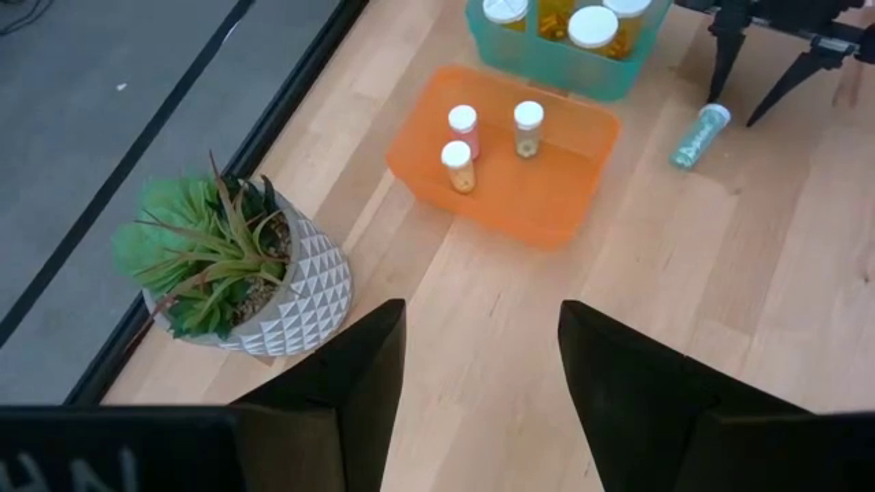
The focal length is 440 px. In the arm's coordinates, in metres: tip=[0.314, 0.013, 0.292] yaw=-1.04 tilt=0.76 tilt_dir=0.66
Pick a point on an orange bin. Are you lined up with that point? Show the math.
Orange bin: pixel (529, 197)
Spot straight below the gripper: (495, 407)
Offset right in the image ≈ 0.043 m
Offset up in the image ≈ 0.198 m
Image right, in the arm's axes = (cos(yaw), sin(yaw)) = (cos(-1.04), sin(-1.04)) = (0.506, -0.862)
Image up, in the arm's axes = (-sin(yaw), cos(yaw)) = (0.862, 0.506)
Move = offset right · image right + offset up · image up = 0.043 · (0.506, -0.862) + 0.198 · (0.862, 0.506) = (0.192, 0.063) m
New position = tip + move = (0.314, 0.013) + (0.192, 0.063) = (0.506, 0.076) m
Length of the move = √(0.192² + 0.063²) = 0.202 m
Lined up (within 0.02 m)? 0.202 ≥ 0.02, so no
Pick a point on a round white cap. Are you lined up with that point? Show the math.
Round white cap: pixel (462, 115)
Spot straight below the gripper: (495, 407)
Offset right in the image ≈ -0.018 m
Offset up in the image ≈ 0.254 m
Image right, in the arm's axes = (cos(yaw), sin(yaw)) = (cos(-1.04), sin(-1.04)) = (0.506, -0.862)
Image up, in the arm's axes = (-sin(yaw), cos(yaw)) = (0.862, 0.506)
Move = offset right · image right + offset up · image up = -0.018 · (0.506, -0.862) + 0.254 · (0.862, 0.506) = (0.210, 0.144) m
New position = tip + move = (0.314, 0.013) + (0.210, 0.144) = (0.524, 0.157) m
Length of the move = √(0.210² + 0.144²) = 0.255 m
Lined up (within 0.02 m)? 0.255 ≥ 0.02, so no
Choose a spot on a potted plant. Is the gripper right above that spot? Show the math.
Potted plant: pixel (233, 261)
Spot straight below the gripper: (495, 407)
Offset right in the image ≈ -0.170 m
Offset up in the image ≈ 0.084 m
Image right, in the arm's axes = (cos(yaw), sin(yaw)) = (cos(-1.04), sin(-1.04)) = (0.506, -0.862)
Image up, in the arm's axes = (-sin(yaw), cos(yaw)) = (0.862, 0.506)
Move = offset right · image right + offset up · image up = -0.170 · (0.506, -0.862) + 0.084 · (0.862, 0.506) = (-0.014, 0.189) m
New position = tip + move = (0.314, 0.013) + (-0.014, 0.189) = (0.300, 0.202) m
Length of the move = √((-0.014)² + 0.189²) = 0.190 m
Lined up (within 0.02 m)? 0.190 ≥ 0.02, so no
